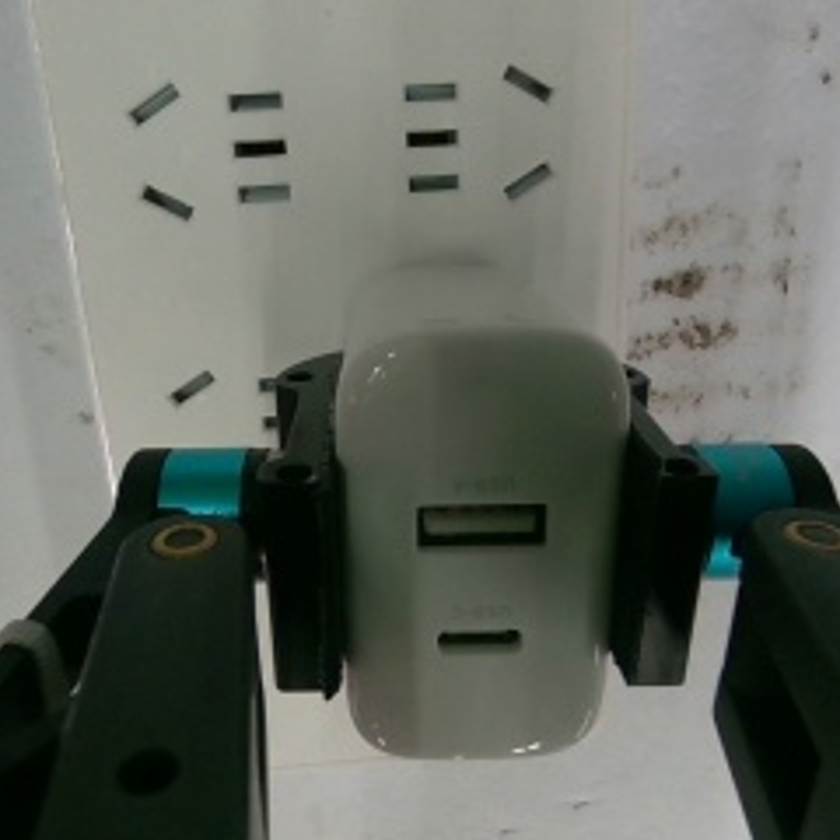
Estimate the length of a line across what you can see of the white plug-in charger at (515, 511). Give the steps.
True span: about 3.0 cm
Endpoints: (348, 511), (617, 511)
Span in the image = 617 - 348 = 269 px
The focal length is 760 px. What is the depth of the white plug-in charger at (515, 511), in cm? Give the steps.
Distance = focal length * true span / span in the image = 760 * 3.0 / 269 = 8.5 cm
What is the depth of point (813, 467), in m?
0.090
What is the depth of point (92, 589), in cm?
7.7
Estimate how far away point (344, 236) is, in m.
0.114
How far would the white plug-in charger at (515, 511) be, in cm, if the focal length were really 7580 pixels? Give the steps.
Distance = focal length * true span / span in the image = 7580 * 3.0 / 269 = 84.5 cm
